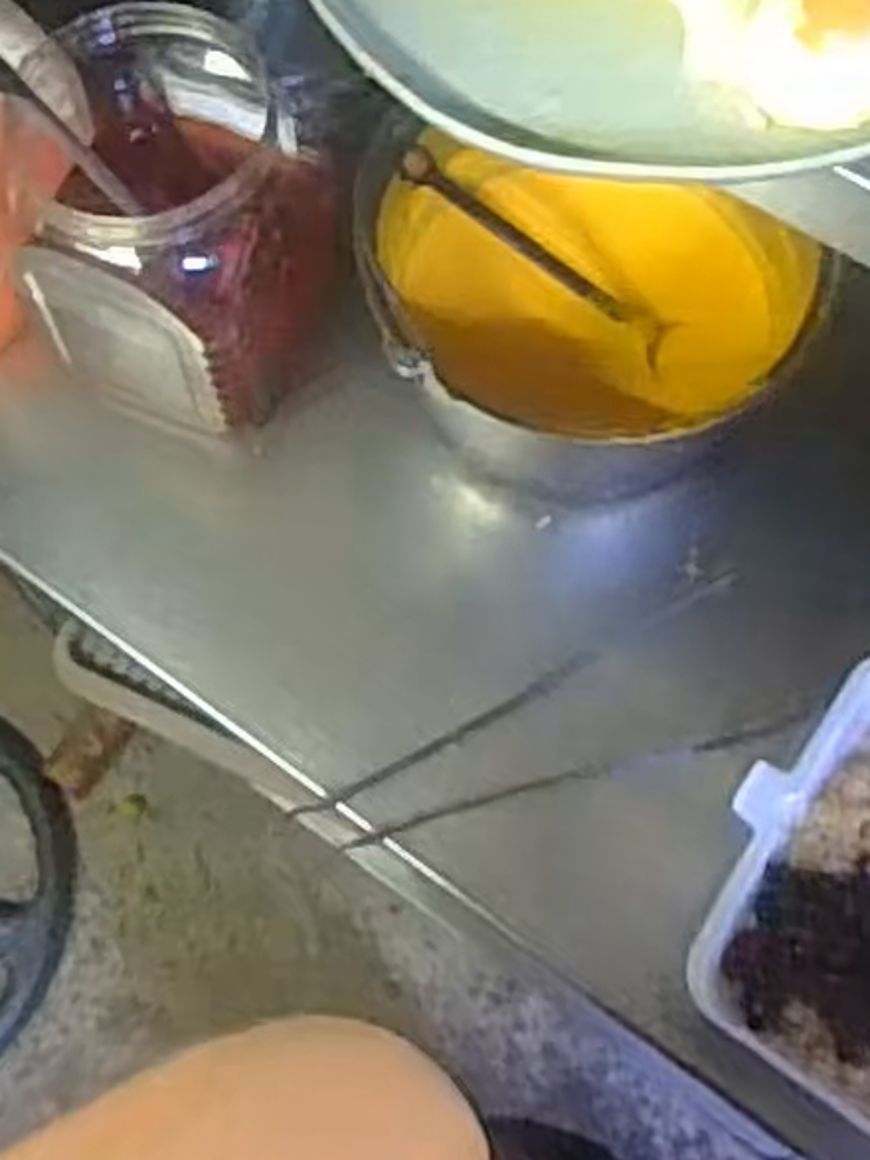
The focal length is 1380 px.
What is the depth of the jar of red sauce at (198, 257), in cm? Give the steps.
Opposite edges: (182, 5), (182, 431)
Real size ≈ 21.3 cm
Apparent size = 431 - 5 = 426 px
Depth = focal length * real size / apparent size = 1380 * 21.3 / 426 = 69.0 cm
